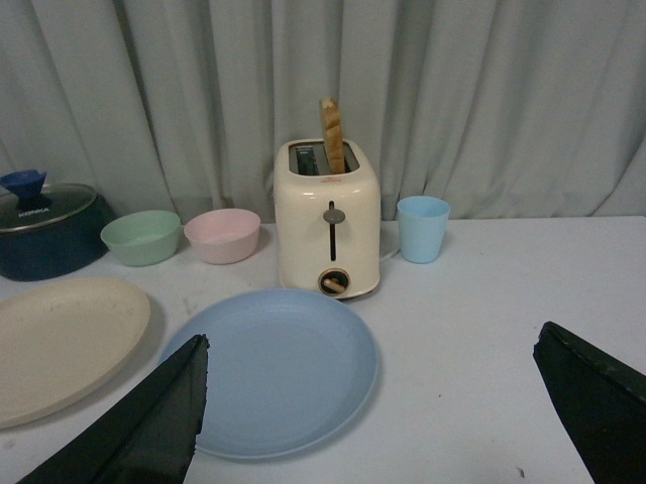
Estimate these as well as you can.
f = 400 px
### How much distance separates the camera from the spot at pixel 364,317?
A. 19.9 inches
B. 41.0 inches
A.

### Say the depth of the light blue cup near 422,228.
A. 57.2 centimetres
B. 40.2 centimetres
A.

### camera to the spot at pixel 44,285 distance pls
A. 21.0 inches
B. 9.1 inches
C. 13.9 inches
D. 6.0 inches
A.

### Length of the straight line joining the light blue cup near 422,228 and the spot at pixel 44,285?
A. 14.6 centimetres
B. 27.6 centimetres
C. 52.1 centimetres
C.

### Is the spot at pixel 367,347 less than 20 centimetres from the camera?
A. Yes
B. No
B.

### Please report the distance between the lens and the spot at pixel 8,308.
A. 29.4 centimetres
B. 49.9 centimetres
B.

